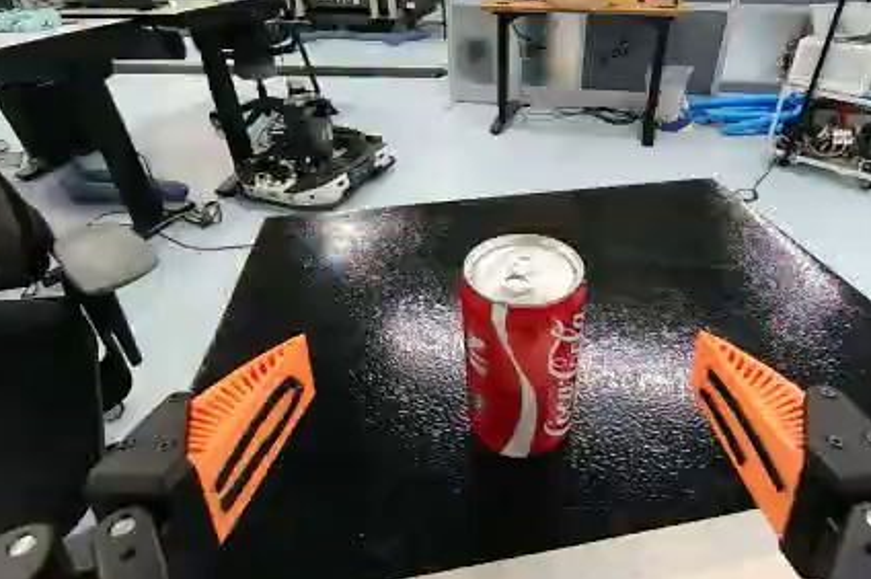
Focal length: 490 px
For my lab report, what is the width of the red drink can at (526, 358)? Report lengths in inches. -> 2.0 in
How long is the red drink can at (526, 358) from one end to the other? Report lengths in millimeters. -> 111 mm
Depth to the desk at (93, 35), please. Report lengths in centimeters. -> 147.2 cm
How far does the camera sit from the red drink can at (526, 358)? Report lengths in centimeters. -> 21.1 cm
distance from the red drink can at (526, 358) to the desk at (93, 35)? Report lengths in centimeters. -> 189.8 cm
